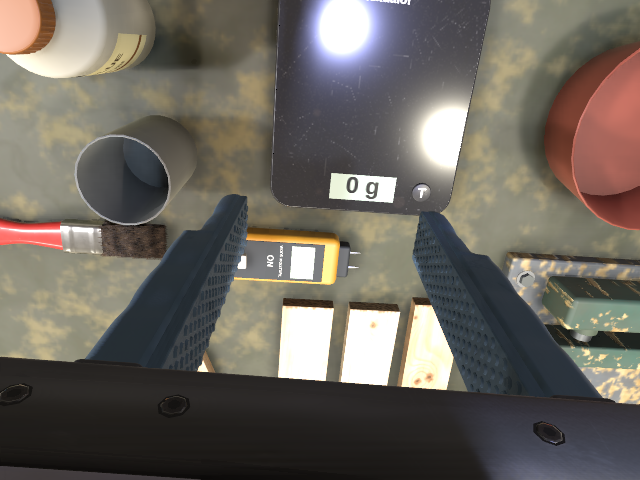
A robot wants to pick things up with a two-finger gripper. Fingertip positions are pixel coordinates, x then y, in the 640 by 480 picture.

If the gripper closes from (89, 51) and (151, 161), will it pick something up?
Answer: No

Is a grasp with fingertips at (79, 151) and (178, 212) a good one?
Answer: Yes

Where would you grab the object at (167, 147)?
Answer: [[94, 123], [176, 214]]

